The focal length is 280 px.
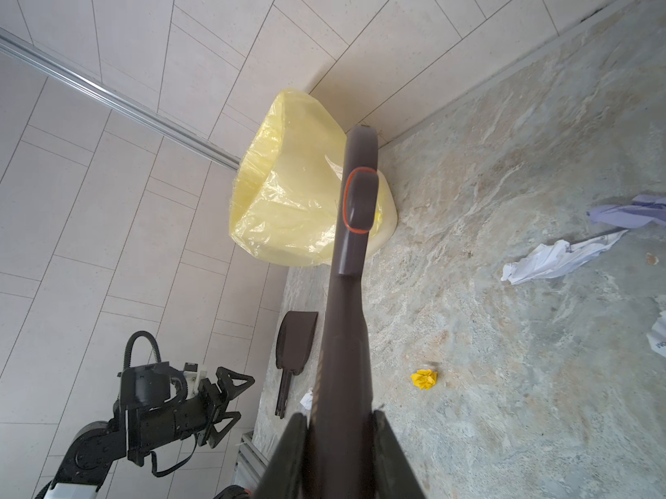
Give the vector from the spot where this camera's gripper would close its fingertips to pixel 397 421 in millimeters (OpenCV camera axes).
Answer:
(100, 189, 321)

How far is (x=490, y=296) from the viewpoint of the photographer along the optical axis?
366mm

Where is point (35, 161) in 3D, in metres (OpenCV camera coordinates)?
(-0.676, -0.188, 0.647)

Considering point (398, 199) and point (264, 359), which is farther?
point (264, 359)

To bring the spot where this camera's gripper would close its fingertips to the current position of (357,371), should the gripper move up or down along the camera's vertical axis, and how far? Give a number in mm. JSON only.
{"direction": "up", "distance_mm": 18}

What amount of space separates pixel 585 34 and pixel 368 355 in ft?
1.69

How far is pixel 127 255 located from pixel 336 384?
818 mm

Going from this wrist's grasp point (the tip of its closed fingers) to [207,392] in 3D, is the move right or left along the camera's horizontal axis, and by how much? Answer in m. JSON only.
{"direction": "left", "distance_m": 0.226}

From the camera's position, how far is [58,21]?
0.58 meters

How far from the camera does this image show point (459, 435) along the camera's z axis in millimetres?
337

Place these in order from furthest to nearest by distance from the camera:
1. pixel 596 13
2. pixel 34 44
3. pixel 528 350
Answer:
pixel 34 44
pixel 596 13
pixel 528 350

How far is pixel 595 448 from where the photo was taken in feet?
0.81

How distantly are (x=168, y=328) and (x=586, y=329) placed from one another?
84.4 centimetres

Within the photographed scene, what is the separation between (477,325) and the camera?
366mm

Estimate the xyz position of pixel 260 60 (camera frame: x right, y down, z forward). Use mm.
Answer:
(-142, -341, 568)

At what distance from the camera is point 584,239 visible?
1.012 ft

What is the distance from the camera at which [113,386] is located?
65.5cm

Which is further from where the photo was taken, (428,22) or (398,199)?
(398,199)

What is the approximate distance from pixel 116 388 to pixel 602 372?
904 millimetres

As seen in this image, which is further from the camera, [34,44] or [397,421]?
[34,44]

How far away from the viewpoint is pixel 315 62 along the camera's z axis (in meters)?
0.55

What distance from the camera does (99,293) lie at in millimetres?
671

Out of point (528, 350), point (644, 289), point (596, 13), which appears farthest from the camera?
point (596, 13)

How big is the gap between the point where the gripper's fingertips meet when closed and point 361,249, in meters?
0.07

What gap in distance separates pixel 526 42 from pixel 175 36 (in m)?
0.61

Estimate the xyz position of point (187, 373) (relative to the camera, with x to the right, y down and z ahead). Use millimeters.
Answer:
(-292, 233, 543)

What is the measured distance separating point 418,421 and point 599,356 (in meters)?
0.23
